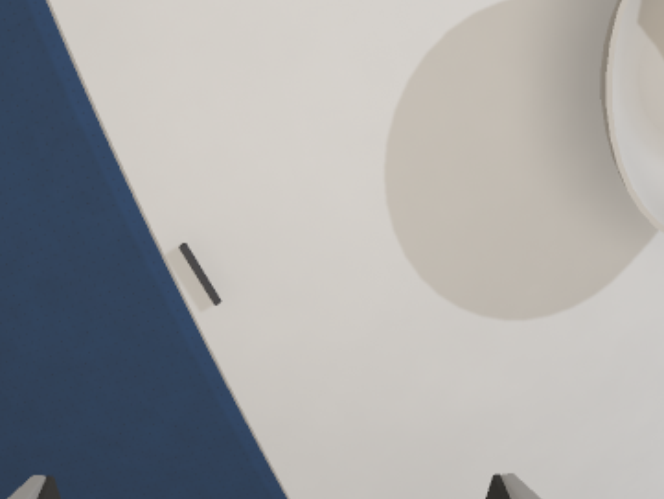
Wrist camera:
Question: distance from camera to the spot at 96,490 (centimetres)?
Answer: I'd say 111.5 centimetres.

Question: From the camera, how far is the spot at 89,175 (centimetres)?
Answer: It's 85.5 centimetres away.

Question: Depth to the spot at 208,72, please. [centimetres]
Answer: About 21.9 centimetres.

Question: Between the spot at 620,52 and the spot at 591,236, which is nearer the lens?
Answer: The spot at 620,52 is closer to the camera.

